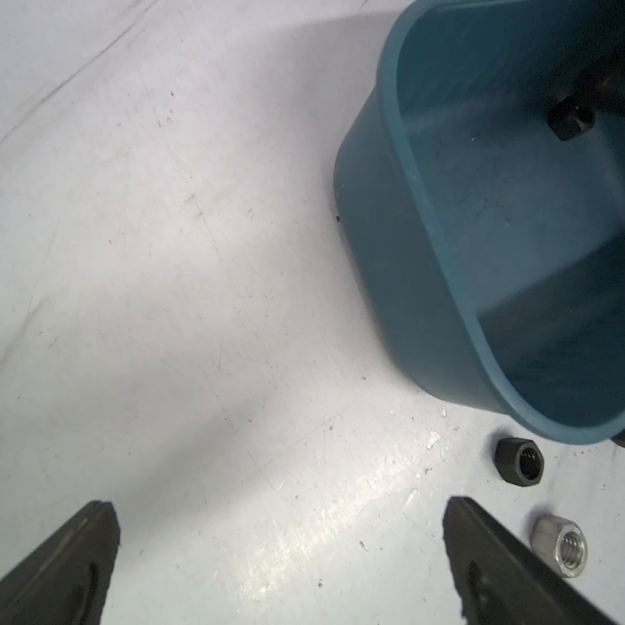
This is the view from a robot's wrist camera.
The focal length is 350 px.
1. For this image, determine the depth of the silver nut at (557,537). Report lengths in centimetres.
18.4 centimetres
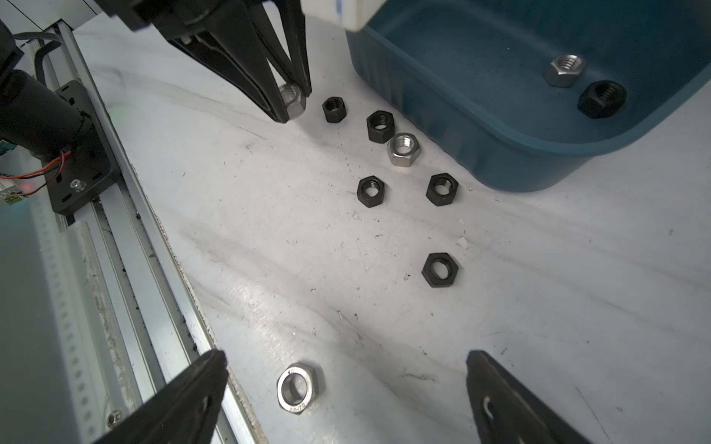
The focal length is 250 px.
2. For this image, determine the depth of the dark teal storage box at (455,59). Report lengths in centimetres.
24.6 centimetres
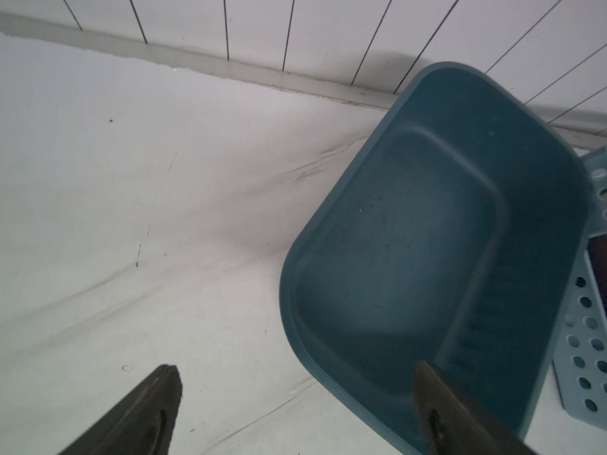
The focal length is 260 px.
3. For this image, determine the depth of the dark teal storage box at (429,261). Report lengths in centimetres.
22.6 centimetres
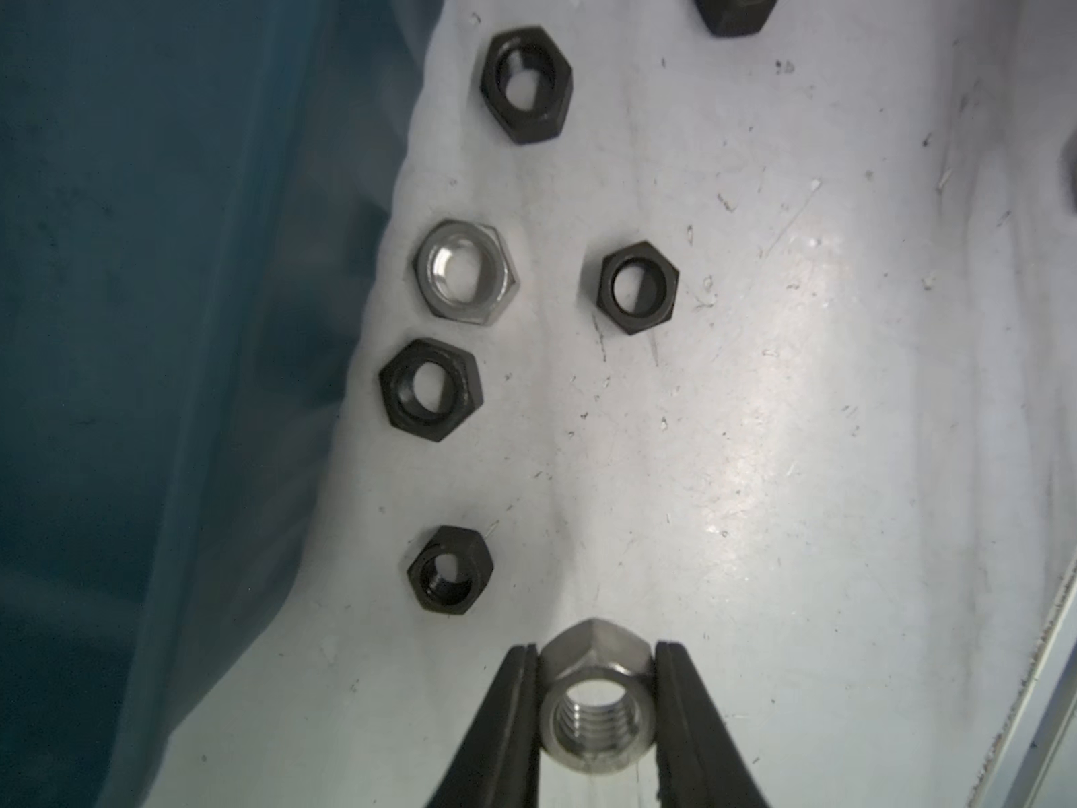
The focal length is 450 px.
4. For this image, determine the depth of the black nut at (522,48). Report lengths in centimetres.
10.7 centimetres
